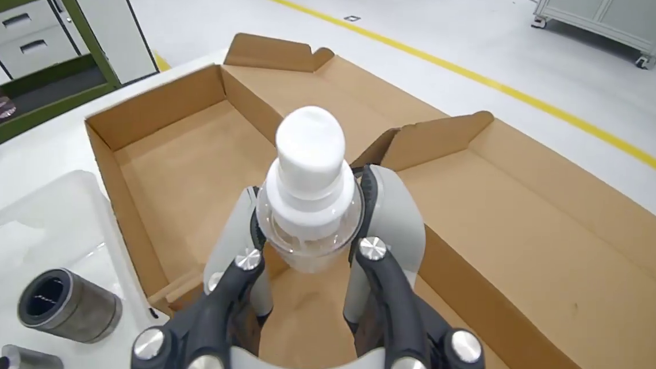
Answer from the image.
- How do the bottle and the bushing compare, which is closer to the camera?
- the bottle
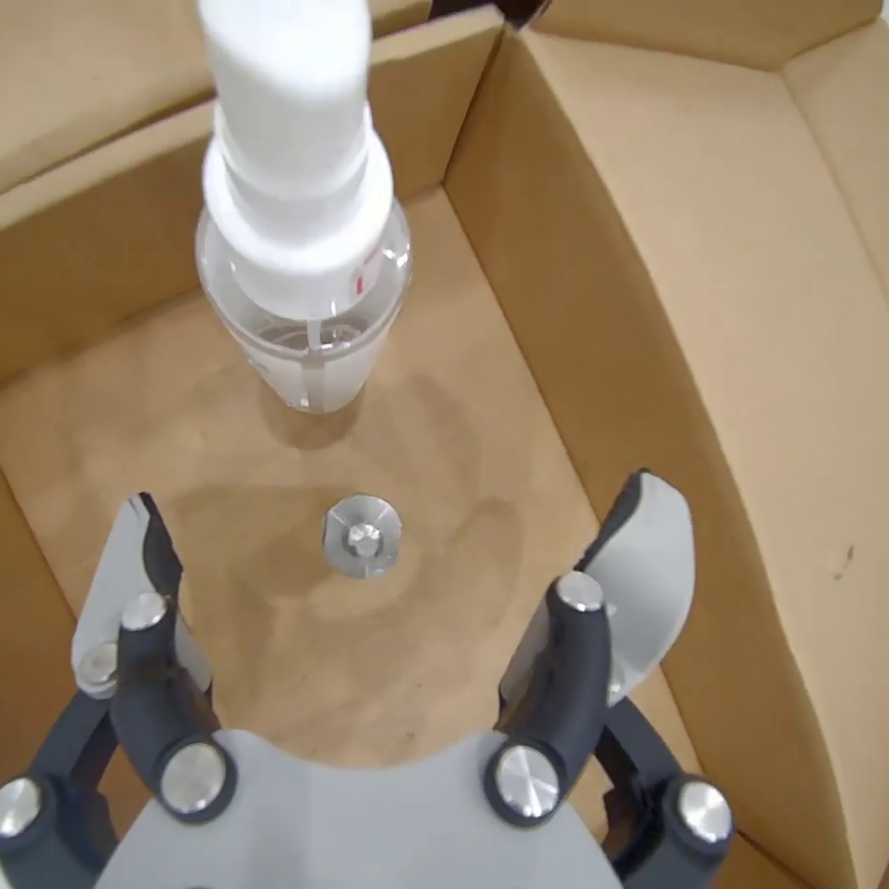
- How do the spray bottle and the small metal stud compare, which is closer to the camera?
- the spray bottle
